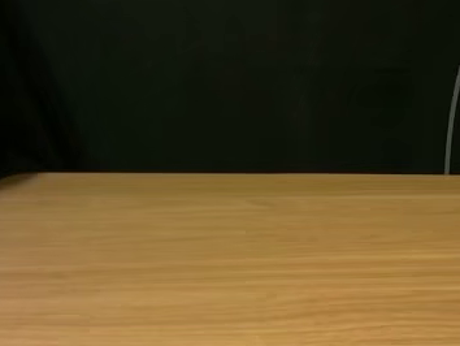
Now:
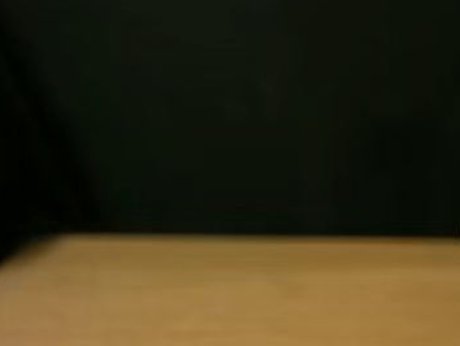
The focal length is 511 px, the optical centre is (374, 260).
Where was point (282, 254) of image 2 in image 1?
[265, 182]
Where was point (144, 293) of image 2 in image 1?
[124, 211]
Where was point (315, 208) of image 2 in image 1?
[298, 153]
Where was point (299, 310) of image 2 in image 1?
[281, 222]
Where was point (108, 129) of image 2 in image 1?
[90, 68]
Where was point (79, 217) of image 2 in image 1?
[59, 165]
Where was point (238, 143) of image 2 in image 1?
[221, 83]
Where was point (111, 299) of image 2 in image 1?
[89, 216]
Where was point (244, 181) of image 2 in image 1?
[227, 124]
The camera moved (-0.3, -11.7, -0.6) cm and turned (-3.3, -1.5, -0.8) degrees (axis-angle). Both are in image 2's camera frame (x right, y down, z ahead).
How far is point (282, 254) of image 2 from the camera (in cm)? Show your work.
Same point in image 1: (265, 182)
Lens distortion: small
Corrected for the turn = (265, 182) rotated by (3.3, 1.5, 0.8) degrees = (279, 151)
Shift in y = 151 - 254 = -103 px
Pixels from centre = 151 - 260 = -109 px
Depth = (focal length * move down - pixels from centre * move ahead) / shift = (511 * (-11.7) - (-109) * (-0.6)) / (-103) = (-5978.7 - 65.4) / (-103) = -6044.1 / (-103) = 58.7 cm
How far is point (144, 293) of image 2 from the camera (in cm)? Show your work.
Same point in image 1: (124, 211)
Lens distortion: small
Corrected for the turn = (124, 211) rotated by (3.3, 1.5, 0.8) degrees = (140, 179)
Shift in y = 179 - 293 = -114 px
Pixels from centre = 179 - 260 = -81 px
Depth = (focal length * move down - pixels from centre * move ahead) / shift = (511 * (-11.7) - (-81) * (-0.6)) / (-114) = (-5978.7 - 48.6) / (-114) = -6027.3 / (-114) = 52.9 cm
